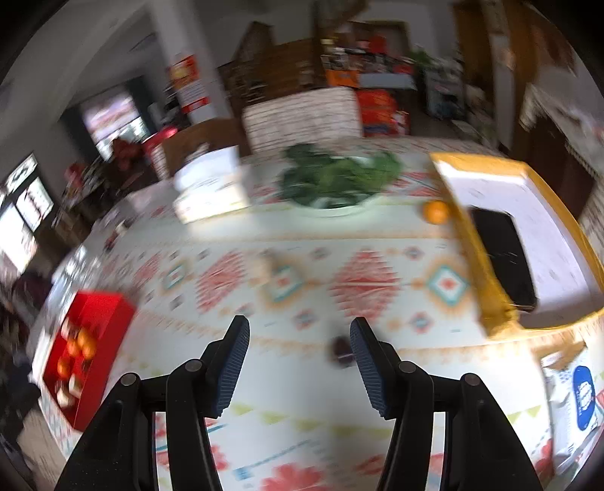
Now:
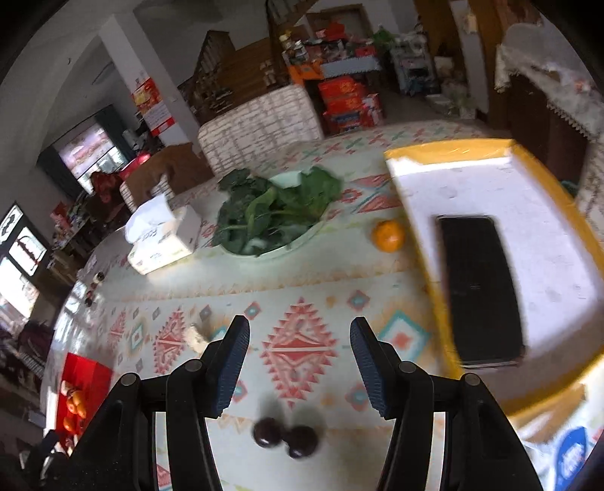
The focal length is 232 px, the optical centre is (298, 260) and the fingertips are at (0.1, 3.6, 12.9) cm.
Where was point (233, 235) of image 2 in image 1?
[304, 191]
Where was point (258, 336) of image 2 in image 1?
[325, 274]
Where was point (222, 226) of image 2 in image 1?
[292, 184]
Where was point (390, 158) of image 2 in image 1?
[435, 160]
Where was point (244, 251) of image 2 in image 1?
[313, 205]
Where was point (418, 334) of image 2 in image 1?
[459, 281]
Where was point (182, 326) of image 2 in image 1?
[238, 264]
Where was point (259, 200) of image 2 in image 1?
[334, 166]
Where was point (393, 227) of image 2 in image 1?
[438, 209]
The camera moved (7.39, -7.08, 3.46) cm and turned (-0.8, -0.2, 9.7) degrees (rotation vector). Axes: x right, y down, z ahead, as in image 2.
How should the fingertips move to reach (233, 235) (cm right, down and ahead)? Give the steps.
In image 1: (304, 191)
Lens distortion: small
Without the rotation = (304, 191) rotated by (0.8, 0.2, -9.7) degrees = (293, 187)
Parallax in x = 293 - 233 = 60 px
Pixels from centre = 293 - 298 = -5 px
Depth = (focal length · move right - pixels from centre · move ahead) / parallax = (232 · 7.39 - (-5) · 3.46) / 60 = (1714.48 - (-17.3)) / 60 = 1731.78 / 60 = 28.9 cm
Right of the camera ≈ -8.3 cm
Down from the camera ≈ -3.3 cm
From the fingertips = (right, down, depth) - fingertips = (-8.3, -3.3, 28.9) - (0.1, 3.6, 12.9) = (-8.4, -6.9, 16.0) cm
Between the fingers? no
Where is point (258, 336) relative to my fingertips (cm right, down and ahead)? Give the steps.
In image 1: (325, 274)
Lens distortion: small
Without the rotation = (325, 274) rotated by (0.8, 0.2, -9.7) degrees = (328, 266)
Parallax in x = 328 - 258 = 70 px
Pixels from centre = 328 - 298 = 30 px
Depth = (focal length · move right - pixels from centre · move ahead) / parallax = (232 · 7.39 - 30 · 3.46) / 70 = (1714.48 - 103.8) / 70 = 1610.68 / 70 = 23.0 cm
Right of the camera ≈ -4.1 cm
Down from the camera ≈ 7.9 cm
From the fingertips = (right, down, depth) - fingertips = (-4.1, 7.9, 23.0) - (0.1, 3.6, 12.9) = (-4.2, 4.3, 10.1) cm
Between the fingers? no
